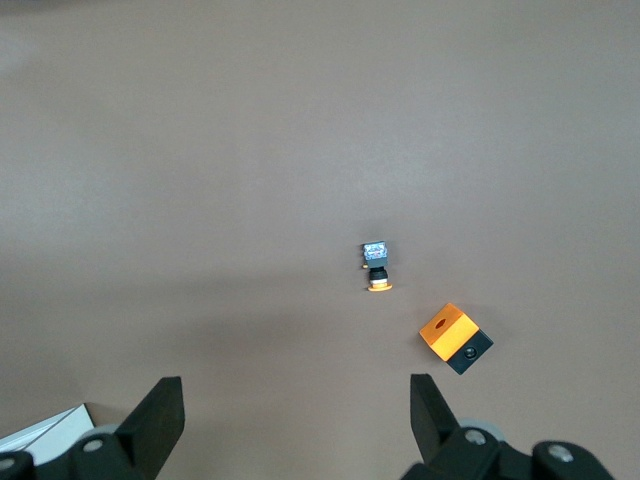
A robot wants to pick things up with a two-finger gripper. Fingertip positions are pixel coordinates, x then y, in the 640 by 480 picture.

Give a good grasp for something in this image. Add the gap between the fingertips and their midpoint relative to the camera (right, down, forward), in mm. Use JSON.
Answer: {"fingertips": [[432, 354], [479, 322]], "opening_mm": 87, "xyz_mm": [207, 150, 598]}

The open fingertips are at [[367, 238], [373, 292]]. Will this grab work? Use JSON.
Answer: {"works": true}

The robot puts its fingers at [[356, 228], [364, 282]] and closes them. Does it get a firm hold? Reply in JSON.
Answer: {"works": false, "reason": "finger_hits_object"}

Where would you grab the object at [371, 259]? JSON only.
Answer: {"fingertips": [[360, 267], [391, 262]]}

